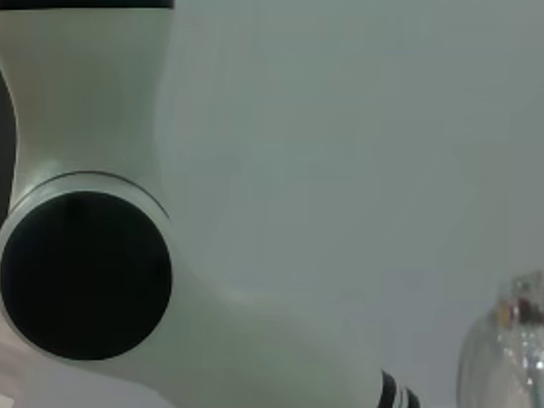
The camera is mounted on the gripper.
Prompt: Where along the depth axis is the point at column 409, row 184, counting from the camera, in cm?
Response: Roughly 73 cm.

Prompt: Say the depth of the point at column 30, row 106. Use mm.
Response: Its depth is about 447 mm.

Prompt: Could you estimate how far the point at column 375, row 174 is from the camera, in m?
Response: Its depth is about 0.73 m.

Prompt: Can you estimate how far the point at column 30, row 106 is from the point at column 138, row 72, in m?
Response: Roughly 0.04 m.

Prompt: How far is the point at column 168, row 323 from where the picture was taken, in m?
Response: 0.44 m or so.

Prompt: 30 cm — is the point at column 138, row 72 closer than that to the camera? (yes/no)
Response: no

